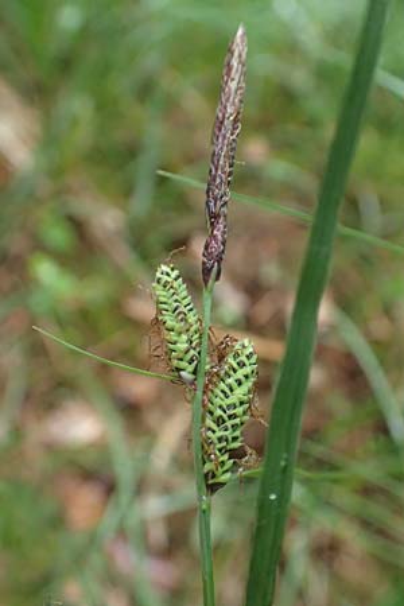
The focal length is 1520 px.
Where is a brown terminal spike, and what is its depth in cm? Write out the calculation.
Location: (224, 154)
Endpoints: (205, 283), (240, 27)
Size in pixels = √((240 − 205)² + (283 − 27)²) = 258 px
Real size ≈ 2.8 cm
Distance from the camera = focal length × real size / size in pixels = 1520 × 2.8 / 258 = 16.5 cm
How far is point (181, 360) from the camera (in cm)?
17.6
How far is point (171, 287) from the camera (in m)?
0.18
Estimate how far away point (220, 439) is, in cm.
17.4
